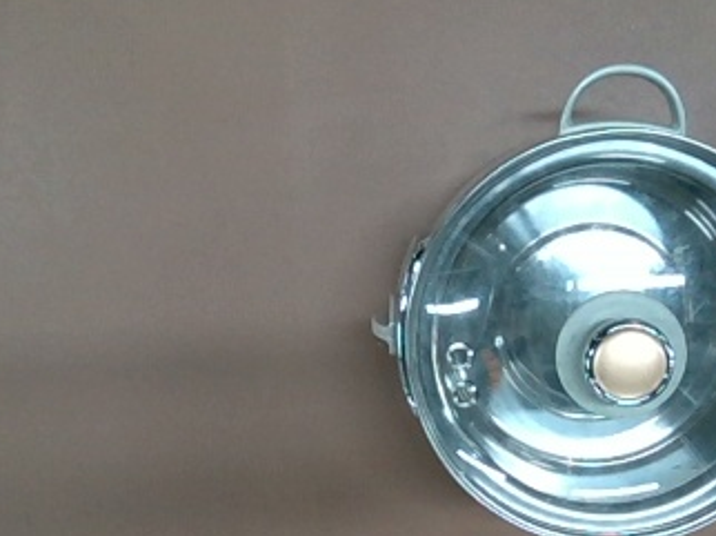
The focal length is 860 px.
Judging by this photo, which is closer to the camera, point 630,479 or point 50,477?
point 630,479

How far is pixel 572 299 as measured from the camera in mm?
536

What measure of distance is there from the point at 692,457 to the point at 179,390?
0.367 m

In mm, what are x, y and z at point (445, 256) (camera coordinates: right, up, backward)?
(50, 6, -488)

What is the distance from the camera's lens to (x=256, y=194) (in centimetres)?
63.0

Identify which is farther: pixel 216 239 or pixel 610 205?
pixel 216 239

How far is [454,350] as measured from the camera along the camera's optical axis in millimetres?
505

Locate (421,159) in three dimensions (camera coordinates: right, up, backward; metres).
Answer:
(0.045, 0.075, -0.611)

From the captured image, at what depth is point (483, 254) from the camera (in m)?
0.505

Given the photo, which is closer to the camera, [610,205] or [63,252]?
[610,205]

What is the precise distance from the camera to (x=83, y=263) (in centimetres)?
65.1

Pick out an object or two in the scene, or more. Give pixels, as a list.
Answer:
- glass lid [614, 363]

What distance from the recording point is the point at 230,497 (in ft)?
2.119

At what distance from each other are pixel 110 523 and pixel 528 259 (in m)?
0.378

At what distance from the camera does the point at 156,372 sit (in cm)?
64.8

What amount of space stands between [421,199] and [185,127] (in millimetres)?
171

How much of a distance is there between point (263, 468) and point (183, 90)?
0.274 m

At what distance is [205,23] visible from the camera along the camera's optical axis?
24.70 inches
